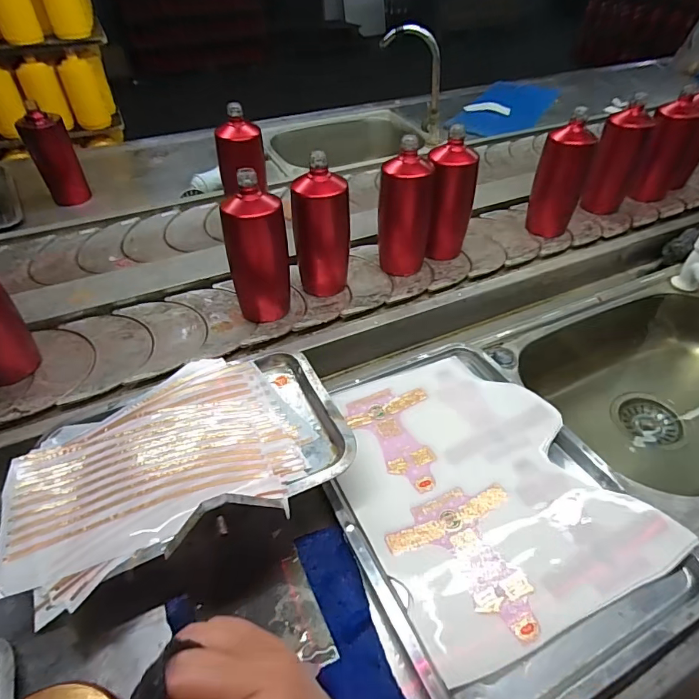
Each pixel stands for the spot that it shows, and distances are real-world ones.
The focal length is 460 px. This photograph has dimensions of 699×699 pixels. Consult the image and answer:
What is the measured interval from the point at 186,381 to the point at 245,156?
464 mm

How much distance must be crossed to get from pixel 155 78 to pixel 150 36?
14.2cm

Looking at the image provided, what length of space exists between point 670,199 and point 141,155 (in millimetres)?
1266

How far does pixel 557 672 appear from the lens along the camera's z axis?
364mm

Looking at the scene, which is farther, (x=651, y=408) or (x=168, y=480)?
(x=651, y=408)

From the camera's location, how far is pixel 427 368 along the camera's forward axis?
62.6cm

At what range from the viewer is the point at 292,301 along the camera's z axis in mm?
717

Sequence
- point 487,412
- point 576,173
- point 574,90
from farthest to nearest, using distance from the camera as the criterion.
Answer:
point 574,90
point 576,173
point 487,412

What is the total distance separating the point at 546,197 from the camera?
2.648 ft

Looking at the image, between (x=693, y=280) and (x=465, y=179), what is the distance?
417 millimetres

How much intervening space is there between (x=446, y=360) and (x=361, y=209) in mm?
473

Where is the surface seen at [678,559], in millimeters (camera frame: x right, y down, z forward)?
(299, 191, 415)

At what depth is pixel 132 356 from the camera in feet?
2.05

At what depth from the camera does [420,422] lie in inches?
21.82

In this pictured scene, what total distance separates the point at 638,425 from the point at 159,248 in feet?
2.81

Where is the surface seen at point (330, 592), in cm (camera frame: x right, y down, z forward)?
(-1.6, 21.6, 40.6)

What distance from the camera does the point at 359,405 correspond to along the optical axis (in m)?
0.57

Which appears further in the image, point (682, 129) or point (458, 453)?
point (682, 129)

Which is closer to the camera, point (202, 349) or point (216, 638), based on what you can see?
point (216, 638)

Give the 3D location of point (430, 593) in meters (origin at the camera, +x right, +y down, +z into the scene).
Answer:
(0.073, 0.219, 0.409)

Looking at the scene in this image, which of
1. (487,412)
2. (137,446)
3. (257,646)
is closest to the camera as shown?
(257,646)

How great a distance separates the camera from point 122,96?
1.76 m

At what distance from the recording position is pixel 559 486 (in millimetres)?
479
